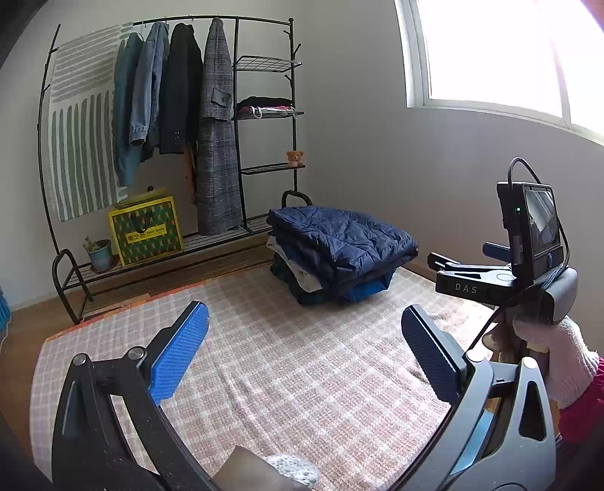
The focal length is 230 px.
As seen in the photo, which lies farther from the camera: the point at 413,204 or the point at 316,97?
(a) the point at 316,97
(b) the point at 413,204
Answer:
a
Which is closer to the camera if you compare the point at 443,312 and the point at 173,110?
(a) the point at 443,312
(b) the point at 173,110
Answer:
a
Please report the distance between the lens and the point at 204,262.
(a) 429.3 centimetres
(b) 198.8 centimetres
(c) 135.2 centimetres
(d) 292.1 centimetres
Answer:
c
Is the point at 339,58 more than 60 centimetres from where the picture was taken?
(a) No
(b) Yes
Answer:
b
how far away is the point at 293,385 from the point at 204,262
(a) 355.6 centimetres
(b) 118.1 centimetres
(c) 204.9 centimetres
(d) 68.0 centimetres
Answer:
b
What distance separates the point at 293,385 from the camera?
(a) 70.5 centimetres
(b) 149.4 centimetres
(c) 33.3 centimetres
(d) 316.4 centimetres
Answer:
c
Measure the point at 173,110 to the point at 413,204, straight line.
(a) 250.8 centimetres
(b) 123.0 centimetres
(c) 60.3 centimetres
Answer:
b
